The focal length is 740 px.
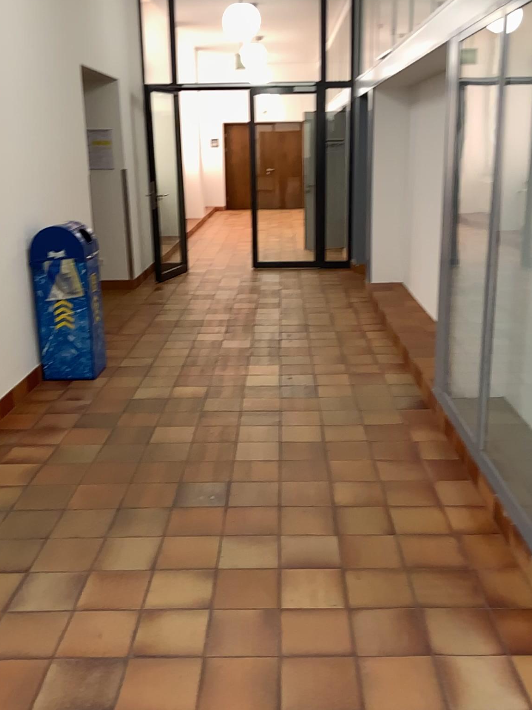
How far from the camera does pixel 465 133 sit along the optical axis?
3933 millimetres

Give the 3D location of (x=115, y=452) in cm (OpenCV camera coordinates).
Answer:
(-80, 52, 396)

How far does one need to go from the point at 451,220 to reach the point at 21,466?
8.82ft

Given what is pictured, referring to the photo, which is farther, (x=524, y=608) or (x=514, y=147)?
(x=514, y=147)

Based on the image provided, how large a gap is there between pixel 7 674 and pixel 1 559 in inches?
27.7

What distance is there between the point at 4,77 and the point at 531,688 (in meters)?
4.28

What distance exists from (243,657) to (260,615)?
224 mm

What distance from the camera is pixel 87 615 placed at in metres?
2.63

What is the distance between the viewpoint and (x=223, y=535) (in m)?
3.13

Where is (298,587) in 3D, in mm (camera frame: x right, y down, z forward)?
(123, 867, 2776)

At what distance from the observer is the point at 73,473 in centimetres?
373

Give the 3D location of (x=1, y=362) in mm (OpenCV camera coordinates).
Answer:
(-1591, 44, 4442)

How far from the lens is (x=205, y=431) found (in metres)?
4.21

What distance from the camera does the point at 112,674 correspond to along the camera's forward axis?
2341 millimetres

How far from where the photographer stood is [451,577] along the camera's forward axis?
111 inches

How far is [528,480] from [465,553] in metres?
0.45

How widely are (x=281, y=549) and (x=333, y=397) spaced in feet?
5.95

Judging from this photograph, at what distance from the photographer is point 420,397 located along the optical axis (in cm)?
473

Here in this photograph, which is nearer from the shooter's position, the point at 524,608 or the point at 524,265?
the point at 524,608

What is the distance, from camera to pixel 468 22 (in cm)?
379
